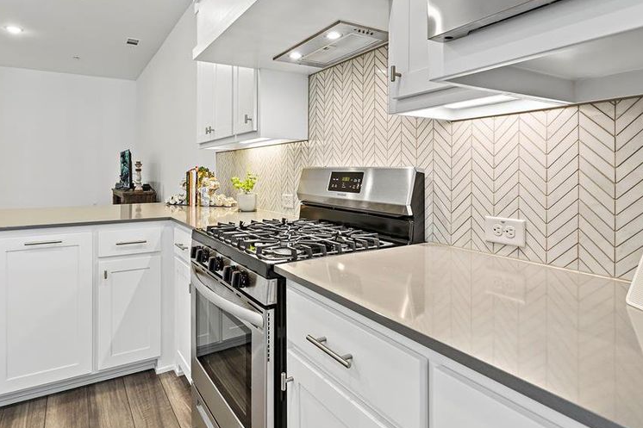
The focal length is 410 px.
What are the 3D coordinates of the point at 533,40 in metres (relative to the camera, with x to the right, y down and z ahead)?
(0.38, -0.31, 0.77)

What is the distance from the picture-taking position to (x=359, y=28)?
153 centimetres

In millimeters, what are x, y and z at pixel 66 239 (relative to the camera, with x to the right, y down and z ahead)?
(-1346, 137, 2097)

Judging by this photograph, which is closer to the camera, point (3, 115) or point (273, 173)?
point (273, 173)

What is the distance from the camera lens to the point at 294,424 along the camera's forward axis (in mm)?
1146

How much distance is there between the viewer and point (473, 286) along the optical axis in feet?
3.33

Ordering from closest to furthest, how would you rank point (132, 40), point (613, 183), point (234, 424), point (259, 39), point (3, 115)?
point (613, 183) < point (234, 424) < point (259, 39) < point (132, 40) < point (3, 115)

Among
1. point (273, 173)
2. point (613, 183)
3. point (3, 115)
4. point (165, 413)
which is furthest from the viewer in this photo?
point (3, 115)

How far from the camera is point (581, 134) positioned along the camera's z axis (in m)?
1.14

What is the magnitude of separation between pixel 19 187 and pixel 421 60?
22.4ft

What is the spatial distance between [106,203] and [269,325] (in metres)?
6.36

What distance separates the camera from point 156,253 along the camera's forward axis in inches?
93.6

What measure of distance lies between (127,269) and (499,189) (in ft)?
6.41

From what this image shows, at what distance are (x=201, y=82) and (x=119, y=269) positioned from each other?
1500mm

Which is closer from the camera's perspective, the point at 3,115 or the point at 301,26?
the point at 301,26

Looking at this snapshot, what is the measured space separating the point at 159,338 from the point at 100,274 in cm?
53

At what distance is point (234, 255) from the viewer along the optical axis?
141 centimetres

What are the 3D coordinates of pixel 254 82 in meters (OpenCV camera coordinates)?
(-0.35, -0.69, 2.14)

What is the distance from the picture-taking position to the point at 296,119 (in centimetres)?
225

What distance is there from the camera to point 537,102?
112 cm

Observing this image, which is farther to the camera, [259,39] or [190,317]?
[190,317]

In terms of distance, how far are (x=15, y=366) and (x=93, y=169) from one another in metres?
5.19

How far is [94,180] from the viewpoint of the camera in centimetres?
649
